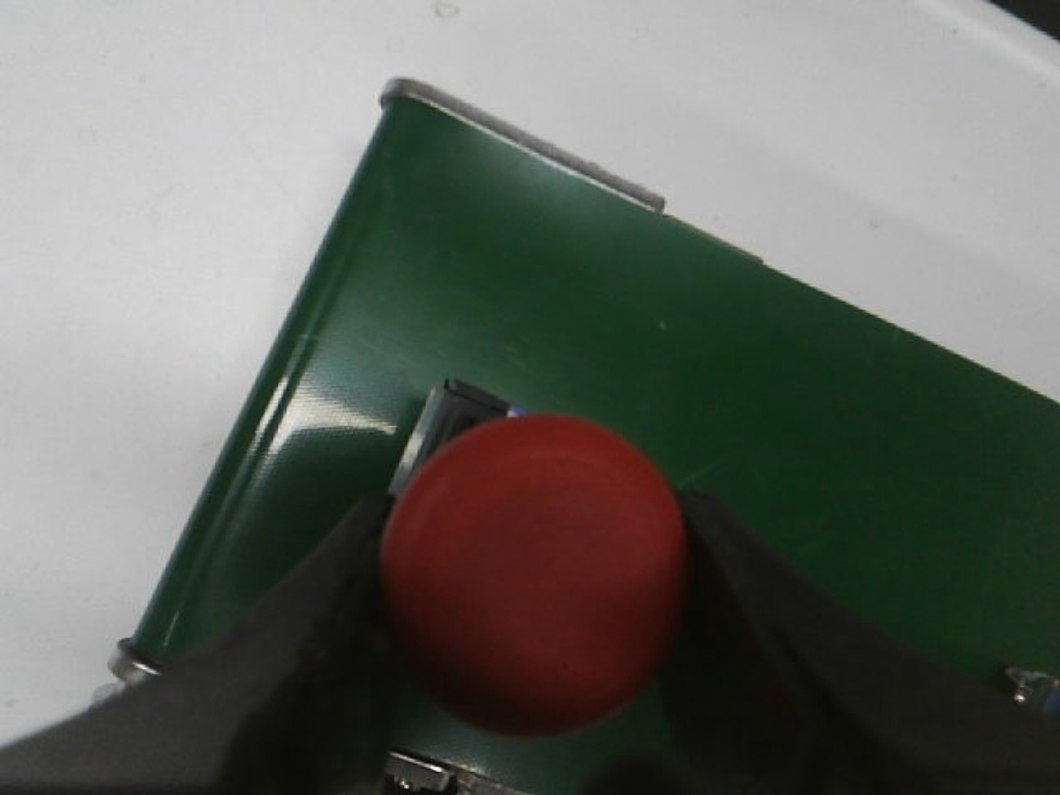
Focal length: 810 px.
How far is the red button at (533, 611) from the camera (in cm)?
9.9
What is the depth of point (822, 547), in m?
0.223
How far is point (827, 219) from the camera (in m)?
0.315
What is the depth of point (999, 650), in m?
0.230
